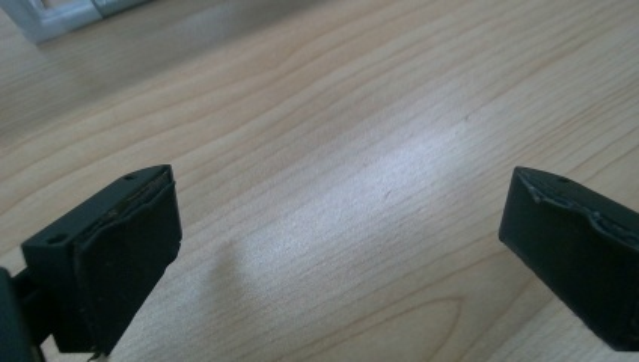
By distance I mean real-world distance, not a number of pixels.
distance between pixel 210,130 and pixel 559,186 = 4.9 in
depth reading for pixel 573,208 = 2.6 in
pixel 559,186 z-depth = 3.0 in
